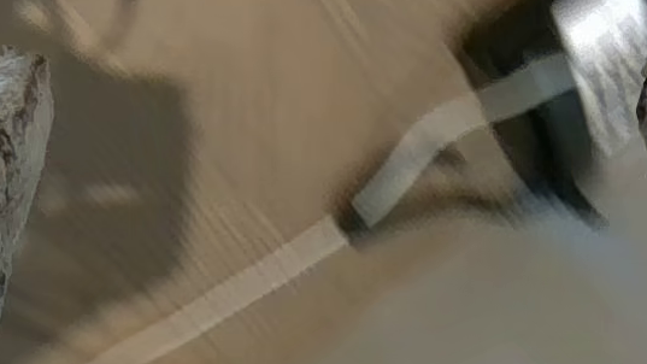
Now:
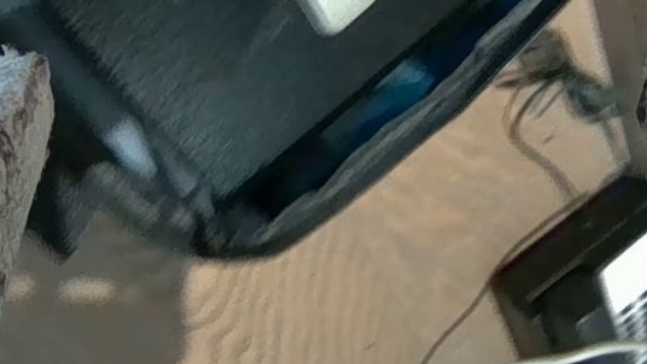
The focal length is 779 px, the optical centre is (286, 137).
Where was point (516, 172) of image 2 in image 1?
out of view
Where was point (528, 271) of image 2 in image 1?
[492, 36]
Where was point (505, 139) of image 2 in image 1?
out of view
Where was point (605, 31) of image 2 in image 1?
out of view
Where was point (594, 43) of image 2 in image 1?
out of view
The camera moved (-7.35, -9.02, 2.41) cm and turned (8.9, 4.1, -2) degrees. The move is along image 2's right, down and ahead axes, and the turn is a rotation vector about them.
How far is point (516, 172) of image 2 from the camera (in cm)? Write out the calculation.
Same point in image 1: out of view, so can't triangulate
Depth ≈ 59.7 cm
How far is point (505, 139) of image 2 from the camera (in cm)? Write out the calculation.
Same point in image 1: out of view, so can't triangulate
Depth ≈ 57.6 cm
